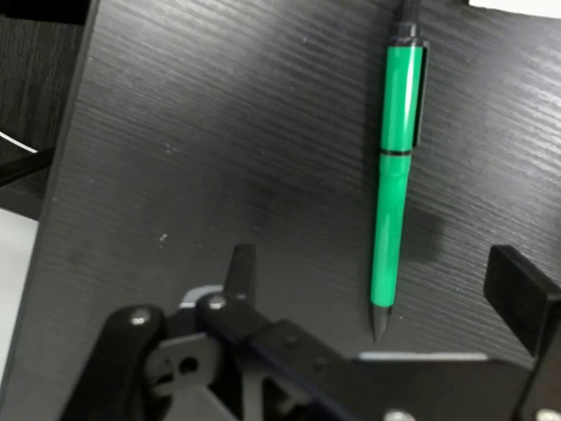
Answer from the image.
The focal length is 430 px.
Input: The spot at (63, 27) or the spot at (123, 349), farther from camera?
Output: The spot at (63, 27) is further.
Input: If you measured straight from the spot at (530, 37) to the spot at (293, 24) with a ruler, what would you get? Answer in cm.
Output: It's about 8cm.
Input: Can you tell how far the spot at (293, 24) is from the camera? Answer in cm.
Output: The spot at (293, 24) sits about 15cm away.
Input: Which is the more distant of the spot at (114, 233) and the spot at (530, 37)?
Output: The spot at (114, 233) is deeper.
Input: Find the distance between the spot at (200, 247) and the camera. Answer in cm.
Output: Depth: 18cm.
